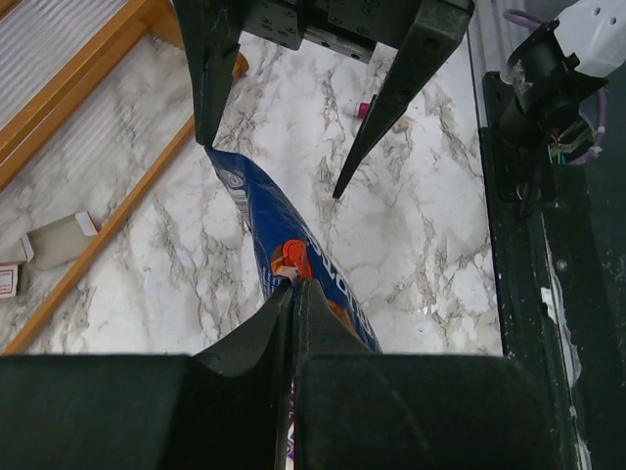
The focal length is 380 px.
1. Distance from the surface at (109, 289) to the surface at (603, 256)? Answer in a sentence.
The actual distance between the surface at (603, 256) and the surface at (109, 289) is close to 23.3 inches.
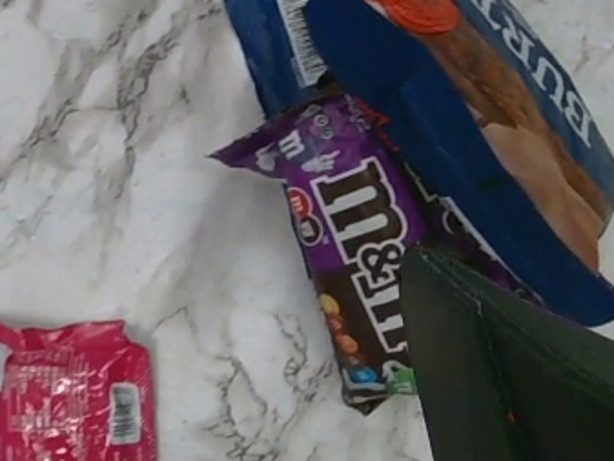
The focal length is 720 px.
2. Distance from the surface at (436, 146) to the surface at (602, 35)? Answer in a sentence.
The actual distance between the surface at (602, 35) and the surface at (436, 146) is close to 3.9 inches.
